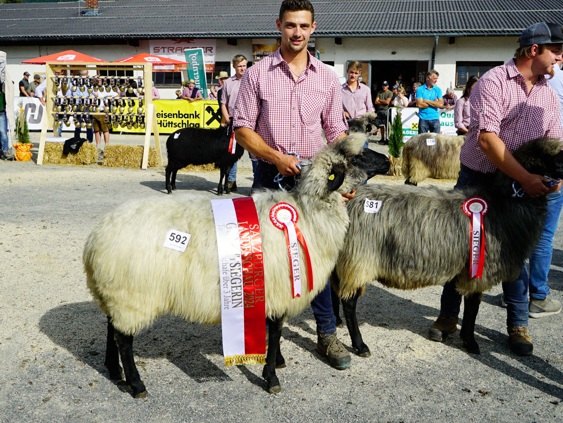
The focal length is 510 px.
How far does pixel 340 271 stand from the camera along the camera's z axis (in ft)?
12.9

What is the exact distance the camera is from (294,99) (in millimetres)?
3529

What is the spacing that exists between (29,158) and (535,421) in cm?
1369

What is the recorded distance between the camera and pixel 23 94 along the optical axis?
70.6 ft

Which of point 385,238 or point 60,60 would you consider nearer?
point 385,238

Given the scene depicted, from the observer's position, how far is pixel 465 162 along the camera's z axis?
406 cm

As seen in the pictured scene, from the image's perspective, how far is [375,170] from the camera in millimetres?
3380

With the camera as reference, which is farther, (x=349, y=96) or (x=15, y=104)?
(x=15, y=104)

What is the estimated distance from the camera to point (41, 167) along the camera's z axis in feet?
40.9

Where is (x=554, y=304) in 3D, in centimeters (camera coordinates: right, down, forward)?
(249, 85, 471)

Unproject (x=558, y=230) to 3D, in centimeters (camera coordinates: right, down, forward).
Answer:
(400, 27, 743)

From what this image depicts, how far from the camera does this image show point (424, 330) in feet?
14.4

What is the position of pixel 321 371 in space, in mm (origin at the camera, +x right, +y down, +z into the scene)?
(285, 1150, 3688)

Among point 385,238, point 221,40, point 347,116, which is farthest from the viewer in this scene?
point 221,40

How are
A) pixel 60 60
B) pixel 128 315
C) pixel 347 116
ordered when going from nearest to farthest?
pixel 128 315, pixel 347 116, pixel 60 60

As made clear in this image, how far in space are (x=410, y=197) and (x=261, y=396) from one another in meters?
1.84

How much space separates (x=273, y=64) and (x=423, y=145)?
6.71 metres

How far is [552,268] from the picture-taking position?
584 cm

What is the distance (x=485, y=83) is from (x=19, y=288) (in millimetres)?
4611

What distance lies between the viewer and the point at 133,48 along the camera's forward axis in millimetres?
25229

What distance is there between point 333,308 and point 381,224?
37.8 inches

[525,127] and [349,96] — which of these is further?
[349,96]

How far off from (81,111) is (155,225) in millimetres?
11034
